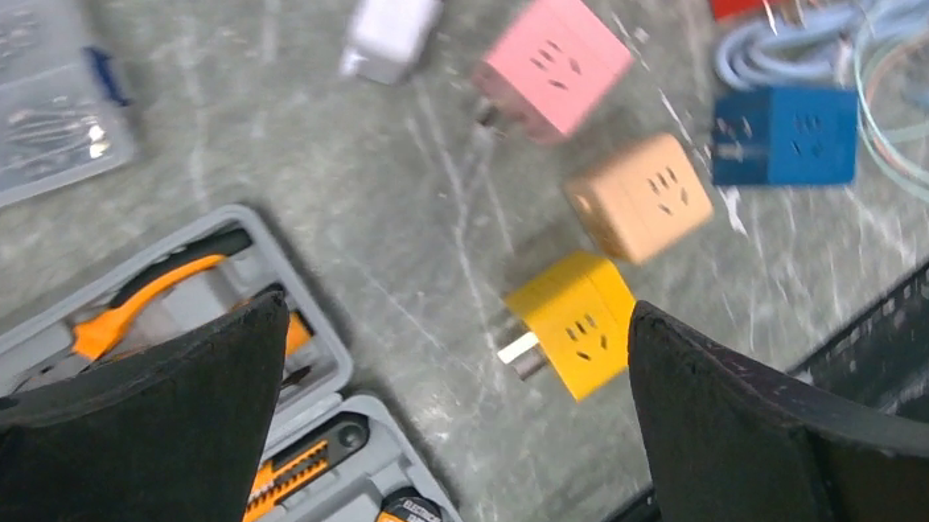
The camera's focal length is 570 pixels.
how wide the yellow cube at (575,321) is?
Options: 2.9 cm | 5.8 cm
5.8 cm
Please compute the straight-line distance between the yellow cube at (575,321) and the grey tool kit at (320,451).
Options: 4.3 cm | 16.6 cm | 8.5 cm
16.6 cm
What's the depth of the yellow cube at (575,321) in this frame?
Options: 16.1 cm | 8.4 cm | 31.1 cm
31.1 cm
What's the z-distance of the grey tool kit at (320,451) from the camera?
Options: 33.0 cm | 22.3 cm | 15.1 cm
33.0 cm
